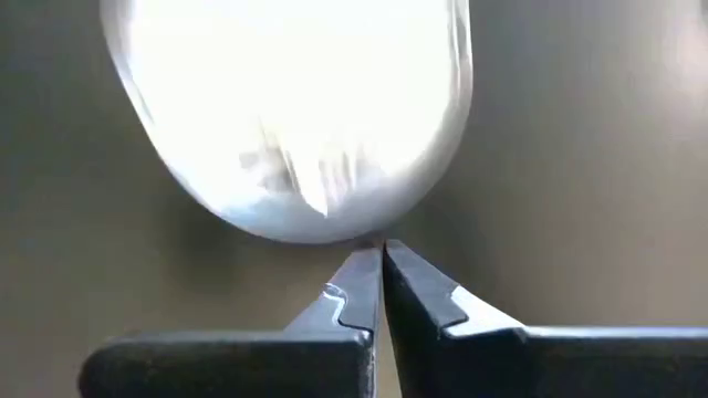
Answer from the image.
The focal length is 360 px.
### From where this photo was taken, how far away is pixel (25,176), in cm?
11.9 cm from the camera.

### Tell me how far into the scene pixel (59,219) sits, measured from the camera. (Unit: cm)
About 12.1 cm.

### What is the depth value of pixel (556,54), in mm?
About 132 mm.

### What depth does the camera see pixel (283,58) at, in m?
That's 0.095 m.

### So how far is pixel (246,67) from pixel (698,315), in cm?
20.5 cm or so.

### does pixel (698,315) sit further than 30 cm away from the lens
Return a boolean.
false

